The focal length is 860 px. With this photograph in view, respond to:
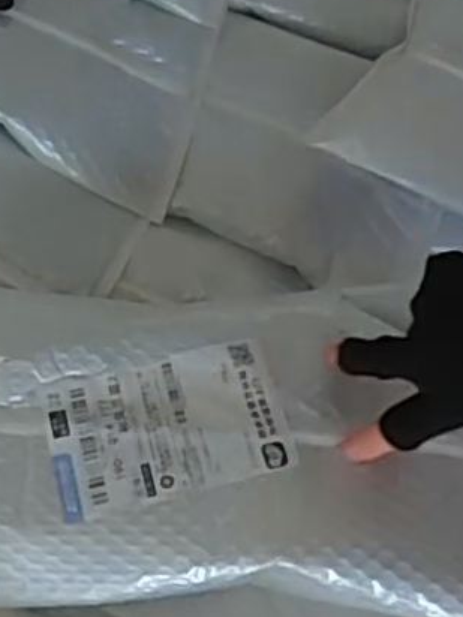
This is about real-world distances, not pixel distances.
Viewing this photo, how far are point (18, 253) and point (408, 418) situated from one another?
25.6 cm

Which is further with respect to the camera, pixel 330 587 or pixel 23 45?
pixel 23 45

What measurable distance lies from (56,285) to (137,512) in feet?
0.53

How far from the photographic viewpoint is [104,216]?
1.887ft

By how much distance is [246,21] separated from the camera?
644 mm

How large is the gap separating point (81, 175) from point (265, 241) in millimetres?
137

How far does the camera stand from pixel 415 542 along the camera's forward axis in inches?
19.36

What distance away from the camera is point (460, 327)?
0.46 m

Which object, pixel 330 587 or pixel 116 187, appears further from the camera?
pixel 116 187

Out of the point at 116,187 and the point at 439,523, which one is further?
the point at 116,187

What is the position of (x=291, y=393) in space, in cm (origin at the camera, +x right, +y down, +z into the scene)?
(3.3, 4.7, 50.6)

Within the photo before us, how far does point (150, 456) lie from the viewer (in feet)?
1.56

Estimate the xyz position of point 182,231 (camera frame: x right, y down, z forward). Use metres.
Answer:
(-0.034, -0.054, 0.596)

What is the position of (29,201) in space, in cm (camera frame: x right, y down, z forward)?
(-13.3, -7.0, 55.5)

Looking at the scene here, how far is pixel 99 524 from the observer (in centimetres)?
46.0

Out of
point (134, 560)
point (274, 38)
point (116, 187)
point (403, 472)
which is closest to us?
point (134, 560)

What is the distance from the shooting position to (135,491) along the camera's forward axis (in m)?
0.47

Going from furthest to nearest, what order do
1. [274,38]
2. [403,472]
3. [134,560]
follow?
[274,38] → [403,472] → [134,560]

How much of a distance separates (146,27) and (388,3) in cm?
19.0

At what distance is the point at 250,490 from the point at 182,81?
284mm

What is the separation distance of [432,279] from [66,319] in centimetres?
21.1

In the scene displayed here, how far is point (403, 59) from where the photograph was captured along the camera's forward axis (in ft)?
1.96

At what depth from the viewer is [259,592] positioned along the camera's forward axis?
506 mm
